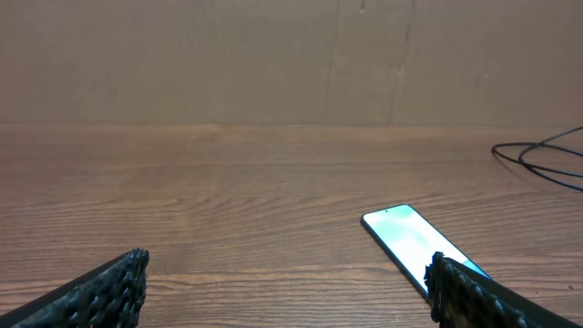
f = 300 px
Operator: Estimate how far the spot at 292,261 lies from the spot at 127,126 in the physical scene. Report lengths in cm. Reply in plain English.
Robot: Around 44.8 centimeters, point to point.
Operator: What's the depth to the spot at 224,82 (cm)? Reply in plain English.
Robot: About 56.9 centimeters.
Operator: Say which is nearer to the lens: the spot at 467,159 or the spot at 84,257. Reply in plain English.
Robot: The spot at 84,257 is closer.
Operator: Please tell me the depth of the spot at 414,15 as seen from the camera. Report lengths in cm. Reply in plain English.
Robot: Its depth is about 55.2 centimeters.
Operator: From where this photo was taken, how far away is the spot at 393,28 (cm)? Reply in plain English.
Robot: About 55.9 centimeters.
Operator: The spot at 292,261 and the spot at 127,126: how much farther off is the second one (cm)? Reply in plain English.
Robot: Close to 26.0 centimeters.
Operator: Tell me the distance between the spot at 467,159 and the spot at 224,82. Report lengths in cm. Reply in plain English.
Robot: Just about 47.0 centimeters.
